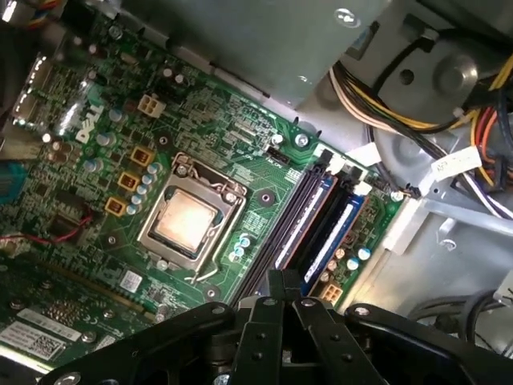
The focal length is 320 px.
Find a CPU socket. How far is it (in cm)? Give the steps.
Pixel: (196, 210)
Opposite edges: (167, 260), (215, 170)
Size in the image = sqrt((215 - 167)^2 + (260 - 170)^2) = 102 px
True size ≈ 6.7 cm
Depth = focal length * true size / size in the image = 320 * 6.7 / 102 = 21.0 cm
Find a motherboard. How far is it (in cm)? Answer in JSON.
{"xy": [155, 190], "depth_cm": 20.3}
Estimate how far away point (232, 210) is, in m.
0.203
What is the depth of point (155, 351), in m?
0.088
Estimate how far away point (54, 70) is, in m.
0.196
